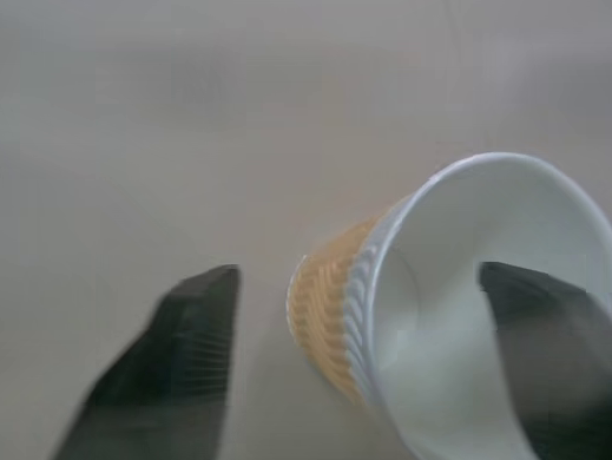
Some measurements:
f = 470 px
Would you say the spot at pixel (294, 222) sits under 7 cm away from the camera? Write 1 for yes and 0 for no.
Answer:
0
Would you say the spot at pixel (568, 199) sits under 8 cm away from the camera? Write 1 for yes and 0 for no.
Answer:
0
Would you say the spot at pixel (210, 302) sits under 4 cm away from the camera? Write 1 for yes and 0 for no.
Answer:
0
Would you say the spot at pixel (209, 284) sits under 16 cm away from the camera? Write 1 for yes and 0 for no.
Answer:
1
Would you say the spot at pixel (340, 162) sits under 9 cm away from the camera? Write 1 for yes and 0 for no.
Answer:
0
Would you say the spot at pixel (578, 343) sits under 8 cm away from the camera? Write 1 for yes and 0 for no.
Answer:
1
